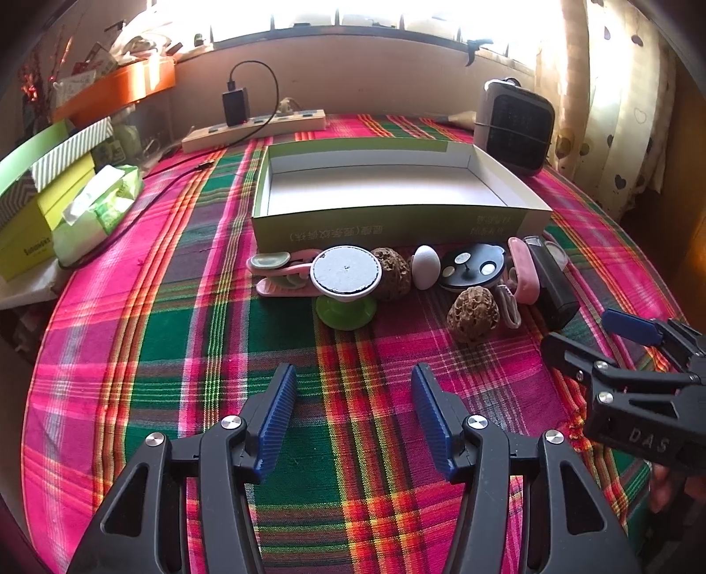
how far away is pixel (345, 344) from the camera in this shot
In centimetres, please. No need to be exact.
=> 14 centimetres
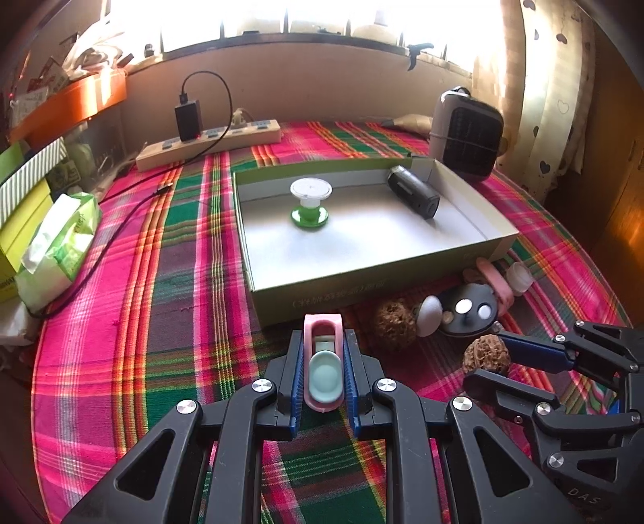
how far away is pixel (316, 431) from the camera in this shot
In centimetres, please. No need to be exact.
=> 11 centimetres
